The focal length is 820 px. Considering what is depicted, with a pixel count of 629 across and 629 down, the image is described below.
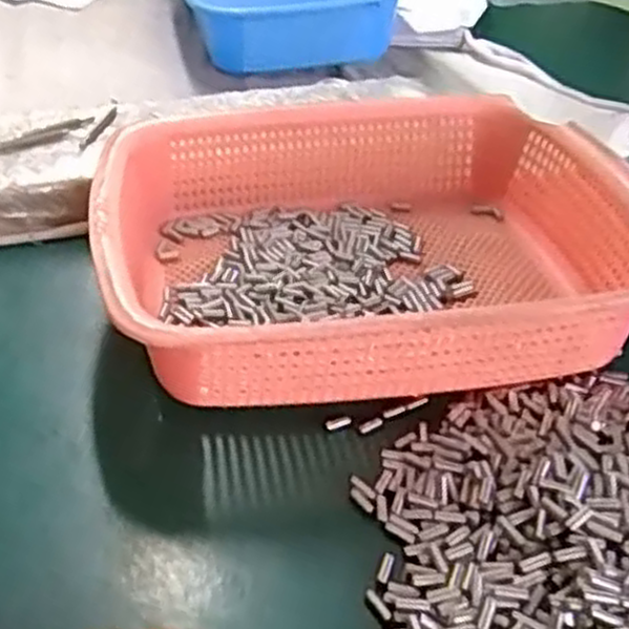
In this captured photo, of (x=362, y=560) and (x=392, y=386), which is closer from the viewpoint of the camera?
(x=362, y=560)

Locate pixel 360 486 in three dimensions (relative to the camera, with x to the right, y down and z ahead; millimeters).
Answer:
(19, 77, 406)

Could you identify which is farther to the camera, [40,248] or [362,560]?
[40,248]

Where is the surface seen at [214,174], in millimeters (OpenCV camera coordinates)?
(-66, -93, 541)

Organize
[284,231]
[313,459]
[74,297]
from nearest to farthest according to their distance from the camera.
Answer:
[313,459] < [74,297] < [284,231]

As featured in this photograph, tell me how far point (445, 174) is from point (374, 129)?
65 mm

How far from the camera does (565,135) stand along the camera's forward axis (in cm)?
52.4

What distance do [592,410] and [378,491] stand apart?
11.4 cm

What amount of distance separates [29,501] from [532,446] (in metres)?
0.233

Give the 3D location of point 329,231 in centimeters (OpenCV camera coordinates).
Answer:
(0.9, -5.5, 54.5)

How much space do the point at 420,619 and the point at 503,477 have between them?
0.076 m

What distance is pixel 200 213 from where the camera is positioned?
54.5 cm

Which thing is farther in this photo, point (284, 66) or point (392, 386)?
point (284, 66)

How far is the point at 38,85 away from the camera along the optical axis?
26.87 inches

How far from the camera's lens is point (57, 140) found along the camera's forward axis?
0.542 m

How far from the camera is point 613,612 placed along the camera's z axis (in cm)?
35.7

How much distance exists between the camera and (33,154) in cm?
52.9

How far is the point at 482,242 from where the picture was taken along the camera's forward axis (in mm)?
543

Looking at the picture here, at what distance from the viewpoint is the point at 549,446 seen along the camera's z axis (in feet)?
1.349

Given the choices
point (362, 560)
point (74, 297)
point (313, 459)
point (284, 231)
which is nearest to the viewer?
point (362, 560)

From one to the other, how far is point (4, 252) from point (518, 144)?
0.341 meters

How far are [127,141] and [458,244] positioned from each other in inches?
8.61

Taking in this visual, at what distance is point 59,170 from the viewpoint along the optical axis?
0.520 metres
